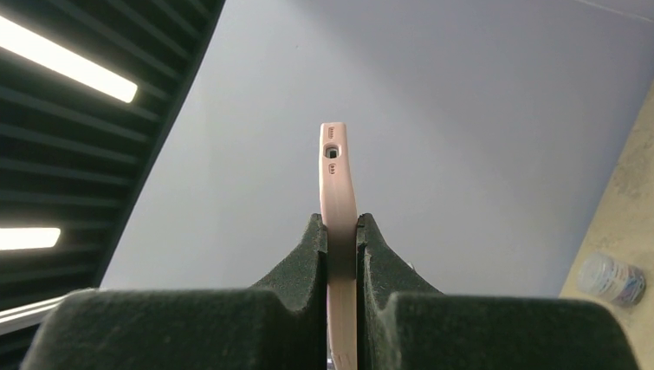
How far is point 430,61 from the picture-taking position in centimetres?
77.3

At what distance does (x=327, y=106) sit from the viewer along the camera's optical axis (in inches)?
32.33

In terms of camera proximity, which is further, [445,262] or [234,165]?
[234,165]

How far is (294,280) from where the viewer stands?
8.3 centimetres

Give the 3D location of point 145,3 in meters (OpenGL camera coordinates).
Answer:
(-1.246, 1.249, -2.626)

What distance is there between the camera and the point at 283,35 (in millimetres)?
858

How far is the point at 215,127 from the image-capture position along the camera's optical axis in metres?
0.884

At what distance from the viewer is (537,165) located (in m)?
0.708

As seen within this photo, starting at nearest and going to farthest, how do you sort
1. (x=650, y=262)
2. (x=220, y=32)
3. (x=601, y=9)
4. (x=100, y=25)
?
(x=650, y=262) → (x=601, y=9) → (x=220, y=32) → (x=100, y=25)

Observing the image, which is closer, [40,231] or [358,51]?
[358,51]

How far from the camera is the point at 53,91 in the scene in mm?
2442

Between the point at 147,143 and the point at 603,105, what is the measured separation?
321.1 cm

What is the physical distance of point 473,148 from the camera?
2.427ft

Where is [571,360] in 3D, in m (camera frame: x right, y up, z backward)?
(0.020, -0.015, -0.030)

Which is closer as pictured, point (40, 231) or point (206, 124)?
point (206, 124)

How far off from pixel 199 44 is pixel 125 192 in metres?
1.364

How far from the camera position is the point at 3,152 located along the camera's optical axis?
2.375m

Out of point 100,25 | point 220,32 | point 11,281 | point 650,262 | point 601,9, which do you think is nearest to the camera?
point 650,262

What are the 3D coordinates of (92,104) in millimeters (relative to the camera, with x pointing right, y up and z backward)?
(-1624, 558, -2674)

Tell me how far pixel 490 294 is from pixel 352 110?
1.528ft

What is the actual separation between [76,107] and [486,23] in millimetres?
2728

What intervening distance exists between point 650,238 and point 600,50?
16.31 inches

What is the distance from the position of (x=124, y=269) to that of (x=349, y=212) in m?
0.950
